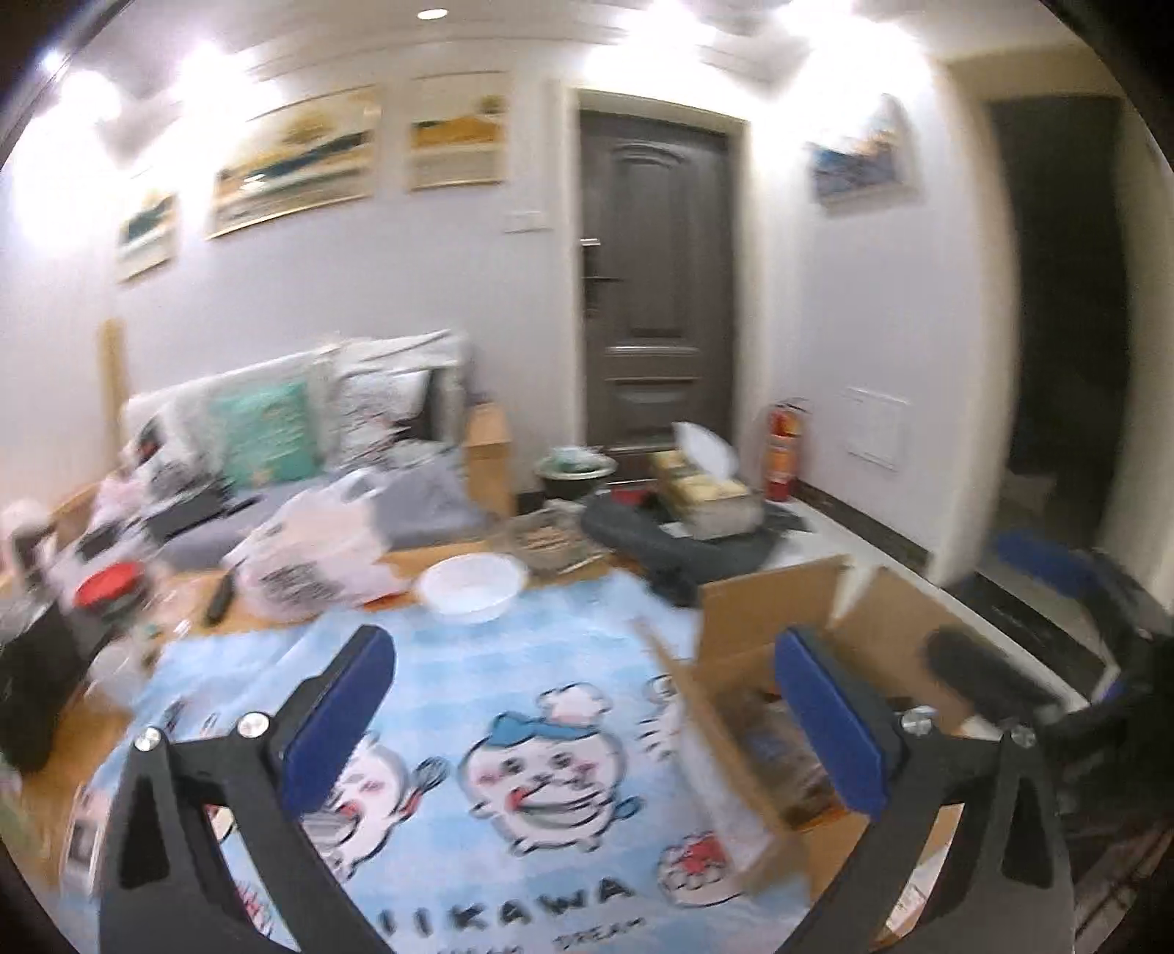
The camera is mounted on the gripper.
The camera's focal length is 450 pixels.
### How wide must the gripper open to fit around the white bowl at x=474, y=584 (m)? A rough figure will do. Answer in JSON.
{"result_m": 0.15}

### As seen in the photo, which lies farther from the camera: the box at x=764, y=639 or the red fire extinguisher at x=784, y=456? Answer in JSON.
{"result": "red fire extinguisher"}

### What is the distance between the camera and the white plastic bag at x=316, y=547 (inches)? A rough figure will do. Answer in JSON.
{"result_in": 19}

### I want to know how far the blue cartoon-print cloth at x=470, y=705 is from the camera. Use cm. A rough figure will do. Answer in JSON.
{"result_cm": 41}

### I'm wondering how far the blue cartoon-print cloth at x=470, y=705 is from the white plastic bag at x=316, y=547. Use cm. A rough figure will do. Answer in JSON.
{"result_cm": 27}

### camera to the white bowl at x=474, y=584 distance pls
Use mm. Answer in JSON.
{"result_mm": 595}

